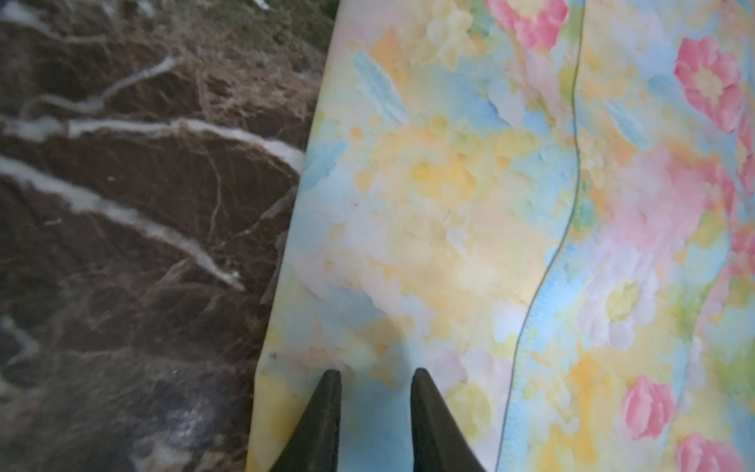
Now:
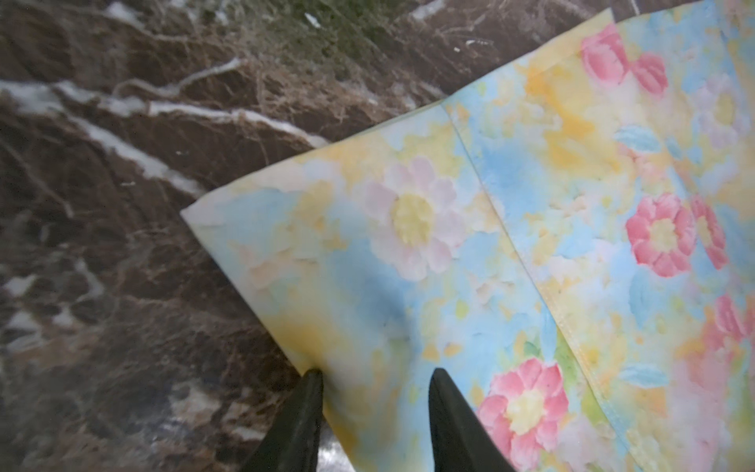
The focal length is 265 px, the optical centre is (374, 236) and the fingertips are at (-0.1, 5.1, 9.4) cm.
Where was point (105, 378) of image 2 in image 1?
[52, 446]
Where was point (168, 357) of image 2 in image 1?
[125, 412]
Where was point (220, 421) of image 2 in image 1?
out of view
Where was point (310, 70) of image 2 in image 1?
[261, 62]
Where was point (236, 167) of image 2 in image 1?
[182, 188]
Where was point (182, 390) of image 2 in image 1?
[144, 447]
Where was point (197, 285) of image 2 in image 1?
[150, 329]
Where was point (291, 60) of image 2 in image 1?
[237, 53]
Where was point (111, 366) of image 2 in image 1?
[58, 431]
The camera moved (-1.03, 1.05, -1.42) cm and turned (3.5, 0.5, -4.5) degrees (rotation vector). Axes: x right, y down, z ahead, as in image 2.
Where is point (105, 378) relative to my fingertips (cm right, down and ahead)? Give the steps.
In image 1: (52, 446)
Lens distortion: small
With the camera's turn undone = (52, 446) rotated by (-3.5, -0.5, 4.5) degrees = (13, 448)
Parallax in x = 13 - 105 = -92 px
Pixels from centre = 13 - 374 = -361 px
Depth = (focal length * move right - pixels from centre * move ahead) / parallax = (265 * (-1.03) - (-361) * (-1.42)) / (-92) = (-272.95 - 512.62) / (-92) = -785.57 / (-92) = 8.5 cm
Right of the camera: about -8.7 cm
Down from the camera: about 4.3 cm
Offset = (right, down, depth) - fingertips = (-8.7, 4.3, 8.5) - (-0.1, 5.1, 9.4) = (-8.6, -0.8, -0.9) cm
If I closed now, would that point be between the fingertips? no
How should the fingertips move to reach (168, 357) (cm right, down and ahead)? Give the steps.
In image 1: (125, 412)
Lens distortion: small
With the camera's turn undone = (125, 412) rotated by (-3.5, -0.5, 4.5) degrees = (96, 416)
Parallax in x = 96 - 168 = -72 px
Pixels from centre = 96 - 374 = -278 px
Depth = (focal length * move right - pixels from centre * move ahead) / parallax = (265 * (-1.03) - (-278) * (-1.42)) / (-72) = (-272.95 - 394.76) / (-72) = -667.71 / (-72) = 9.3 cm
Right of the camera: about -7.2 cm
Down from the camera: about 4.0 cm
Offset = (right, down, depth) - fingertips = (-7.2, 4.0, 9.3) - (-0.1, 5.1, 9.4) = (-7.1, -1.1, -0.1) cm
If I closed now, would that point be between the fingertips? no
